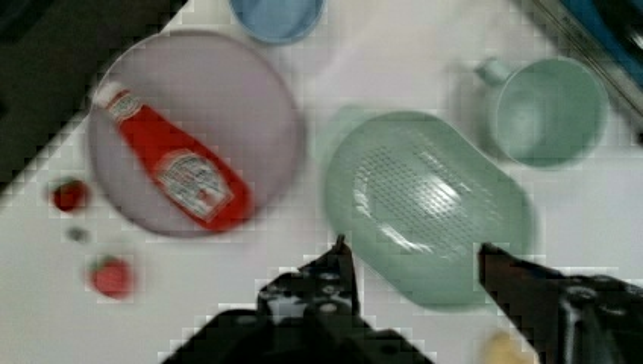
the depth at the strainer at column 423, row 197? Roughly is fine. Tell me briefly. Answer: 21 inches.
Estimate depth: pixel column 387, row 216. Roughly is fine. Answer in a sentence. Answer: The camera is 21 inches from pixel column 387, row 216.
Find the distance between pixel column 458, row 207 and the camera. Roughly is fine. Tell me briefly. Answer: Roughly 21 inches from the viewpoint.
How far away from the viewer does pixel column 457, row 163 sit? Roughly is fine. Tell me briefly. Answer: 21 inches, roughly.
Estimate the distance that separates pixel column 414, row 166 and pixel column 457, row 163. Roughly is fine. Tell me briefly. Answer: About 2 inches, straight-line.
